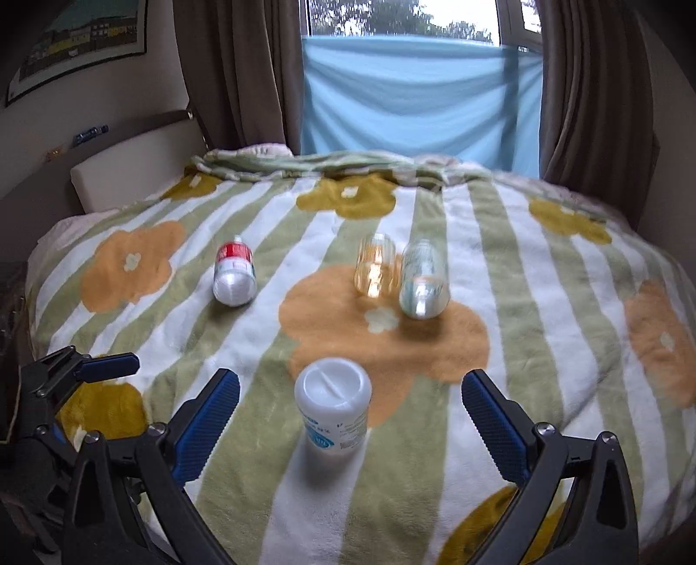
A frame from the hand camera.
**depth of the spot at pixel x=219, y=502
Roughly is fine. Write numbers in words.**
Sixteen centimetres.

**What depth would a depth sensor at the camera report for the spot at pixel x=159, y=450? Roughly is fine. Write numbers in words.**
Six centimetres.

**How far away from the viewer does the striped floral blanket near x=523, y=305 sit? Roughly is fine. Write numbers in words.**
Thirty-two centimetres.

